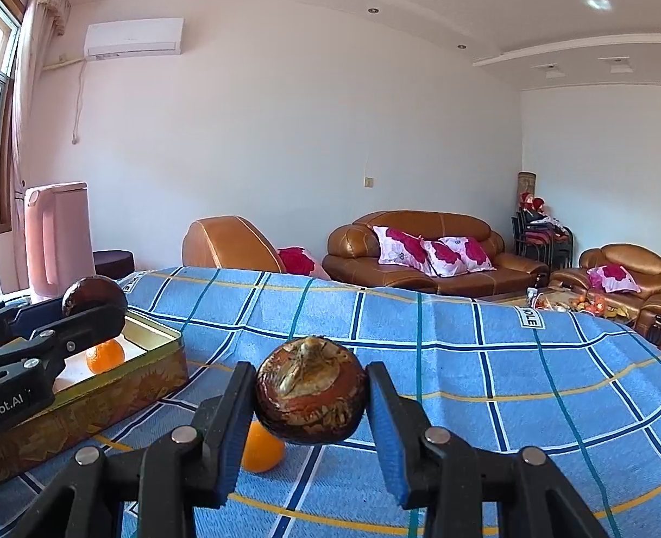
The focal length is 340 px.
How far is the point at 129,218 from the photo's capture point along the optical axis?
2194 mm

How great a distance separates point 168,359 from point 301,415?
24.3cm

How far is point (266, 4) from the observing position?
2214 millimetres

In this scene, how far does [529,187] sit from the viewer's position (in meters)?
3.865

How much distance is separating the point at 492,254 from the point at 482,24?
2.442 meters

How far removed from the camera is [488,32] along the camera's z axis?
260.0 cm

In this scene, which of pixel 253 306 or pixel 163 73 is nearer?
pixel 253 306

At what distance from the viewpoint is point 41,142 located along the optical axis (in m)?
1.702

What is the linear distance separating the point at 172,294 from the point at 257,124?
7.739 ft

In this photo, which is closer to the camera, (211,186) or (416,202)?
(211,186)

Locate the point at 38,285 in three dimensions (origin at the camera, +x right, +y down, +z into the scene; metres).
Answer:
(-0.425, 0.019, 0.348)

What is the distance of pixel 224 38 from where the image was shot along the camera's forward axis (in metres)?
2.164

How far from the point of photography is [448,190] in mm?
3413

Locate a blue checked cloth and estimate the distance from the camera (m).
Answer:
(494,389), 0.297 m

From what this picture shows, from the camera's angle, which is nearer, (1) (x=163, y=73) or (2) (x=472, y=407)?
(2) (x=472, y=407)

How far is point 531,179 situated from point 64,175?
5167mm

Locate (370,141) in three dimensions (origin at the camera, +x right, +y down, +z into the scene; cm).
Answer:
(37.8, -117.8, 292.9)

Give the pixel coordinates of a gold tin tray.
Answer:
(152, 346)

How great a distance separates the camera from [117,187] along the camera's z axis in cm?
210.2
